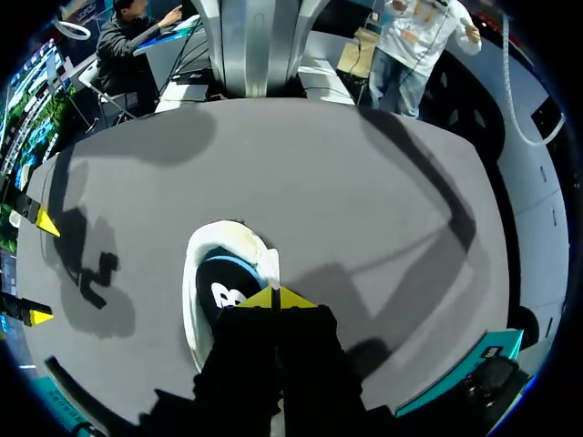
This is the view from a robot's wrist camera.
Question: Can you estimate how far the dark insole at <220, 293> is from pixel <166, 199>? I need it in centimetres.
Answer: 17.3 cm.

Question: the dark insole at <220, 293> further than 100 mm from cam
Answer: Yes.

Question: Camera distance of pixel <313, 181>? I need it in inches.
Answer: 10.6 in.

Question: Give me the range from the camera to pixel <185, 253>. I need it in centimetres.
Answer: 21.5 cm.

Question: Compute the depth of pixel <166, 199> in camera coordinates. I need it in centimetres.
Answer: 23.3 cm.

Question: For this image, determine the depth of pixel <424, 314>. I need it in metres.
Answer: 0.224 m.

